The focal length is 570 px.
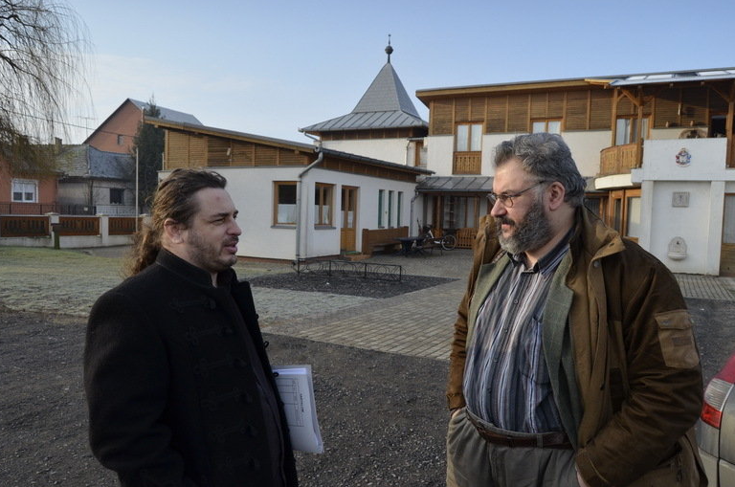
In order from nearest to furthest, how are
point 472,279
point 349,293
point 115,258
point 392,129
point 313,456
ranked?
point 472,279, point 313,456, point 349,293, point 115,258, point 392,129

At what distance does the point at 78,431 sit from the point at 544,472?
12.4ft

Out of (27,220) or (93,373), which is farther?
(27,220)

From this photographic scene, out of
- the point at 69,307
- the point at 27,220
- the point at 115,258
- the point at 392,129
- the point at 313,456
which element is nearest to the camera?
the point at 313,456

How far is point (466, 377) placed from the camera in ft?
7.55

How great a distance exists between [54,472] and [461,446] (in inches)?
114

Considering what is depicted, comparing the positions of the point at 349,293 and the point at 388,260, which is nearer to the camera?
the point at 349,293

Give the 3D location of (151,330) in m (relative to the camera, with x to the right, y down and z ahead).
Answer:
(-0.65, 0.26, 1.72)

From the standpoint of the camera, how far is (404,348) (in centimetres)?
732

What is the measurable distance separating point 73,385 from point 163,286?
4449 mm

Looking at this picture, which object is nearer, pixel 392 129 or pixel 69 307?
pixel 69 307

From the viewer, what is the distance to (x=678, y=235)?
16813mm

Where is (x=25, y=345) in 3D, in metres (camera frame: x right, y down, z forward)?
(-4.24, 1.27, 7.07)

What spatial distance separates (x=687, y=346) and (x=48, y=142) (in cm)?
1641

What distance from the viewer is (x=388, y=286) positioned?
13349 mm

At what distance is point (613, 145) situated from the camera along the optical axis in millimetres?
19568

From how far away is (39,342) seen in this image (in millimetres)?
7279

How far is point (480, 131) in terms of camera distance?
83.7 ft

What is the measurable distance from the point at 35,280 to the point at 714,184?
17970 mm

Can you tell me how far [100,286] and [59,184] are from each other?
30.7m

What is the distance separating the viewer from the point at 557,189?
2.08 m

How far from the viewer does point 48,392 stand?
5.27 m

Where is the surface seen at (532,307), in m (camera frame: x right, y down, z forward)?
(0.60, 0.23, 2.05)
